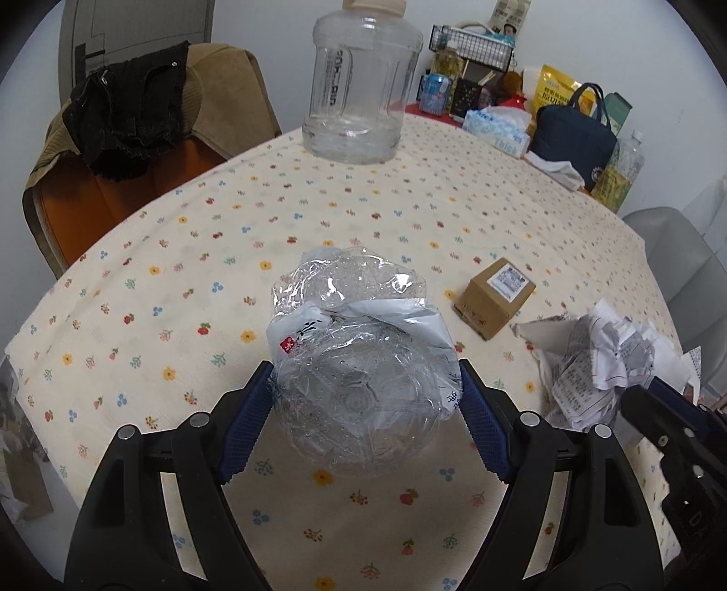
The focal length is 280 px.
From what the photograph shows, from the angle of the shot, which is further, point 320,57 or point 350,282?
point 320,57

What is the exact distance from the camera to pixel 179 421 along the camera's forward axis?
9.7 centimetres

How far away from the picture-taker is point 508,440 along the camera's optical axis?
64 millimetres

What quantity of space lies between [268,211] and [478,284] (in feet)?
0.534

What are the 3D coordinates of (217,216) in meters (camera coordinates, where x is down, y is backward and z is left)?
(-0.059, -0.193, 0.114)

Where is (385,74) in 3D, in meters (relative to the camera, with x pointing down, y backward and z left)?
(-0.219, -0.220, -0.023)

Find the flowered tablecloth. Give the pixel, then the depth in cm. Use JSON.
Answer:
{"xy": [181, 282], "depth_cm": 14.7}

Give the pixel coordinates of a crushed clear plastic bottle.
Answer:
(359,364)

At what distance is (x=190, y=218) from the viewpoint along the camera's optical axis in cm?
18.2

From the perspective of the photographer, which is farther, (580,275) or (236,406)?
(580,275)

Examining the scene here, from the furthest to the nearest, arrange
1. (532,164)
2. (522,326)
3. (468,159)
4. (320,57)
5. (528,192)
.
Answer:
(532,164), (468,159), (528,192), (320,57), (522,326)

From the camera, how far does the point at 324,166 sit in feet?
0.899

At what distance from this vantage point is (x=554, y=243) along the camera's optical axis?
25.8 cm

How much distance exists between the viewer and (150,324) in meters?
0.124

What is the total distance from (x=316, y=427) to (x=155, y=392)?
86mm

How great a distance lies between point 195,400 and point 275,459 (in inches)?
1.82

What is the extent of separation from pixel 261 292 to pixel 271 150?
8.39 inches

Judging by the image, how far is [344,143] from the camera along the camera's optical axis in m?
0.272

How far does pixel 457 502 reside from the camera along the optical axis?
0.093m
